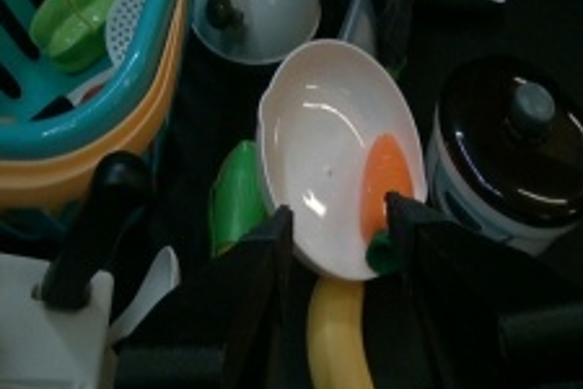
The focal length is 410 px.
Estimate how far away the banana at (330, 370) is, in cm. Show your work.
Actual size ≈ 3.4 cm
Opposite edges: (309, 373), (365, 366)
Size in the image = sqrt((365 - 309)^2 + (373 - 366)^2) = 56 px
Depth = focal length * actual size / size in the image = 410 * 3.4 / 56 = 24.9 cm
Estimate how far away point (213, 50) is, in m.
0.353
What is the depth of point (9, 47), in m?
0.321
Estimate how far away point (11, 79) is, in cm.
31.7
